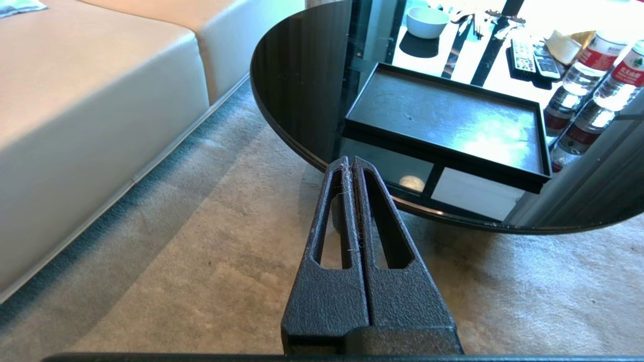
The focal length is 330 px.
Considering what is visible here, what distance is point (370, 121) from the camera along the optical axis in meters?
0.615

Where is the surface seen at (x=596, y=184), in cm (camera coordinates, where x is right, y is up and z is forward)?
(45.8, 0.8, 54.4)

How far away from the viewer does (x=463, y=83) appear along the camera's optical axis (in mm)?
716

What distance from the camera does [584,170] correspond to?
1.861ft

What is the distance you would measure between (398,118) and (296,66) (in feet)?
0.895

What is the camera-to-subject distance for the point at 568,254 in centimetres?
96.2

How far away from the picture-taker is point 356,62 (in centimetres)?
77.7

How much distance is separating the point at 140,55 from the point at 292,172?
553 millimetres

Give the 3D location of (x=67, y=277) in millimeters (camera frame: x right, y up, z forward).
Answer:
(-659, -227, 838)

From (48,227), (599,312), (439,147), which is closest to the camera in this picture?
(439,147)

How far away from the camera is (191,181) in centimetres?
108.7

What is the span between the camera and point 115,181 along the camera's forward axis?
0.823 meters

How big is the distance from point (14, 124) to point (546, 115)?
1.025 metres

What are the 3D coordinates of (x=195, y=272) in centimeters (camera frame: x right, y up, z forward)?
(-33.6, -22.1, 86.4)

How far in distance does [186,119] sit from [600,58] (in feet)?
3.511

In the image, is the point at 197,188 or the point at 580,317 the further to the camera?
the point at 197,188

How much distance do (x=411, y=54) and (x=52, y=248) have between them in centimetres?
96.6

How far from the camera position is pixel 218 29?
101.9 cm

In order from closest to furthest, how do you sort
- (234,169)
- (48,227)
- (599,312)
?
(48,227), (599,312), (234,169)

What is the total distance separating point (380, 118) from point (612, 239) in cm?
92.3

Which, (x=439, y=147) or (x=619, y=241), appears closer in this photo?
(x=439, y=147)

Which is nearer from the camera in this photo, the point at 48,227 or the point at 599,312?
the point at 48,227

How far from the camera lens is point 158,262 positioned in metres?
0.879
